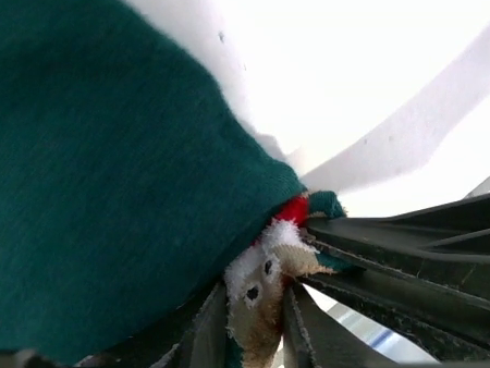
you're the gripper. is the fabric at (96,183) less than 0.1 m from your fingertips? yes
